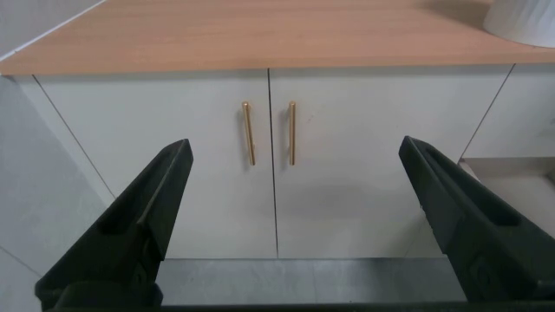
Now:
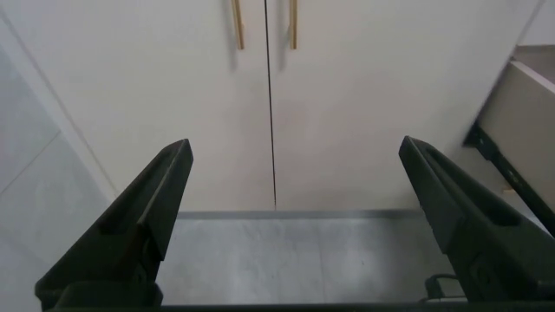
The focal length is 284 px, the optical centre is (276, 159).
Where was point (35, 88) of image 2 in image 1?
[90, 183]
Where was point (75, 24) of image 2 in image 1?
[127, 149]
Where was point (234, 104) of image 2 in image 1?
[246, 194]
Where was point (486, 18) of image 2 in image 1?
[436, 146]
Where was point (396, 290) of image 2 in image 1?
out of view
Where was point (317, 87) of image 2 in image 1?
[311, 184]
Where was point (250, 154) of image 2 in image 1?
[257, 223]
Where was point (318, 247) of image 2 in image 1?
[313, 285]
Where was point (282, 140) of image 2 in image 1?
[283, 215]
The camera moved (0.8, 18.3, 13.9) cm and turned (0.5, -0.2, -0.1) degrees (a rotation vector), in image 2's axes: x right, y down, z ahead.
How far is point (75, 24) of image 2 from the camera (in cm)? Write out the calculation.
Same point in image 1: (127, 149)
Lens distortion: small
With the camera's turn undone = (127, 149) rotated by (-0.5, 0.2, 0.1) degrees = (128, 151)
Disparity in y = 151 - 24 = 127 px
Pixels from centre = 151 - 159 = -8 px
Depth = (focal length * move down - pixels from centre * move ahead) / disparity = (284 * 18.3 - (-8) * 13.9) / 127 = (5197.2 - (-111.2)) / 127 = 5308.4 / 127 = 41.8 cm
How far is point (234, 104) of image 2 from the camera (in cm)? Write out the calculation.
Same point in image 1: (246, 194)
Lens distortion: small
With the camera's turn undone = (246, 194) rotated by (-0.5, 0.2, 0.1) degrees = (247, 196)
Disparity in y = 196 - 104 = 92 px
Pixels from centre = 196 - 159 = 37 px
Depth = (focal length * move down - pixels from centre * move ahead) / disparity = (284 * 18.3 - 37 * 13.9) / 92 = (5197.2 - 514.3) / 92 = 4682.9 / 92 = 50.9 cm
